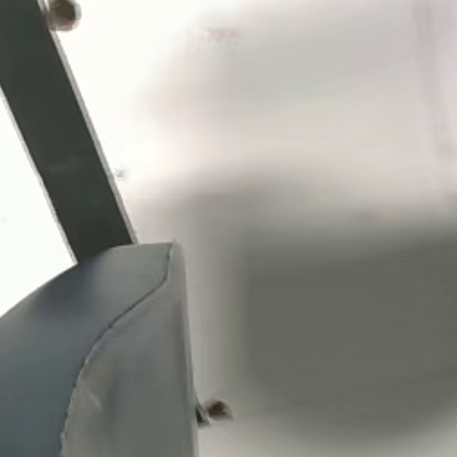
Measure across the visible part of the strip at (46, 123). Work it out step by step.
Actual size ≈ 2.0 cm
Edges: (21, 134), (84, 107)
Apparent size = √((84 − 21)² + (134 − 107)²) = 69 px
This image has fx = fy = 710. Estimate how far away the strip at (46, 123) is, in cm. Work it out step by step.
Distance from the camera = focal length × actual size / apparent size = 710 × 2.0 / 69 = 20.6 cm
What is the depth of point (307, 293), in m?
0.22
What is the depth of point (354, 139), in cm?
19.5
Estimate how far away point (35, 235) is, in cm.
21.3
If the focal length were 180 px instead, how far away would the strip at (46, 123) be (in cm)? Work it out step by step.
Distance from the camera = focal length × actual size / apparent size = 180 × 2.0 / 69 = 5.2 cm
